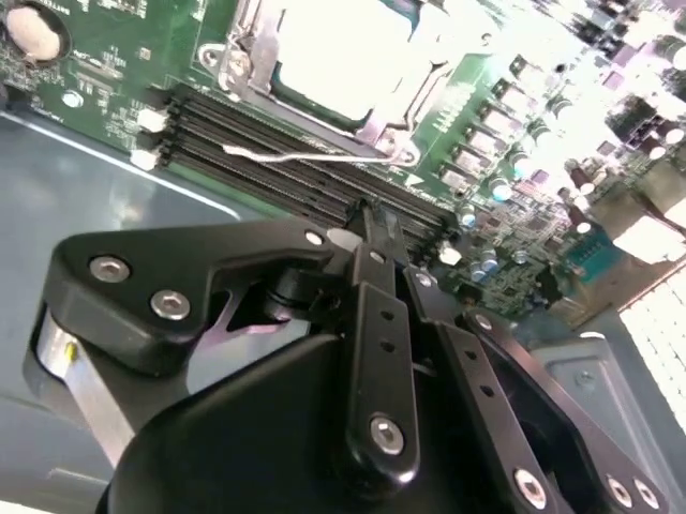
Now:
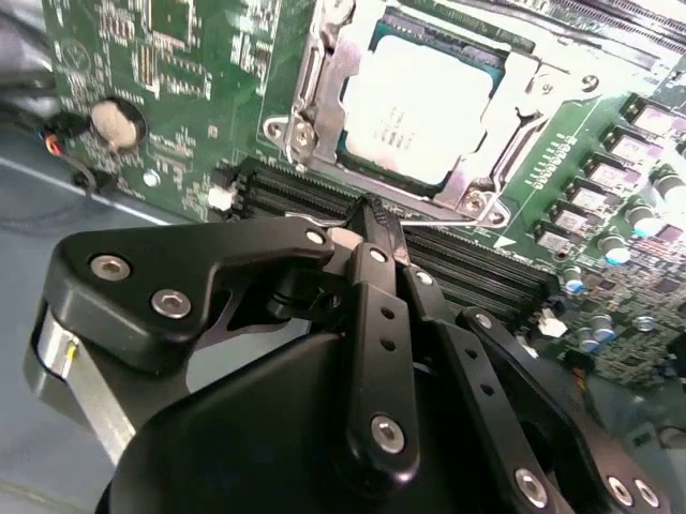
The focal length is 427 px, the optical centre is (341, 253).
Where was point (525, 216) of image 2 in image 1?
[432, 157]
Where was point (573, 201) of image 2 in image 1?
[471, 144]
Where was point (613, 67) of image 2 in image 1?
[504, 28]
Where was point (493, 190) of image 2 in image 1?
[407, 129]
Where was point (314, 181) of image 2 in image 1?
[246, 113]
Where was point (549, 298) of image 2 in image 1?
[448, 229]
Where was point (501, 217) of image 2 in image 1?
[411, 157]
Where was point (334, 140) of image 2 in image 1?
[269, 72]
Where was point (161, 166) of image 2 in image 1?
[84, 86]
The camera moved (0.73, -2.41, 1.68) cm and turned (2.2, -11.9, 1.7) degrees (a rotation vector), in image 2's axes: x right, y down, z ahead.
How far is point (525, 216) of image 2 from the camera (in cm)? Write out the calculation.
Same point in image 1: (432, 157)
Lens distortion: small
Without the rotation = (432, 157) rotated by (-2.2, 11.9, -1.7) degrees = (526, 164)
Disparity in y = 164 − 216 = -52 px
Pixels from centre = 164 − 253 = -89 px
Depth = (focal length × move down − pixels from centre × move ahead) / disparity = (427 × (-2.41) − (-89) × 1.68) / (-52) = (-1029.07 − (-149.52)) / (-52) = -879.55 / (-52) = 16.9 cm
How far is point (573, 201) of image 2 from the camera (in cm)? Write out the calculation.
Same point in image 1: (471, 144)
Lens distortion: small
Without the rotation = (471, 144) rotated by (-2.2, 11.9, -1.7) degrees = (571, 147)
Disparity in y = 147 − 201 = -54 px
Pixels from centre = 147 − 253 = -106 px
Depth = (focal length × move down − pixels from centre × move ahead) / disparity = (427 × (-2.41) − (-106) × 1.68) / (-54) = (-1029.07 − (-178.08)) / (-54) = -850.99 / (-54) = 15.8 cm
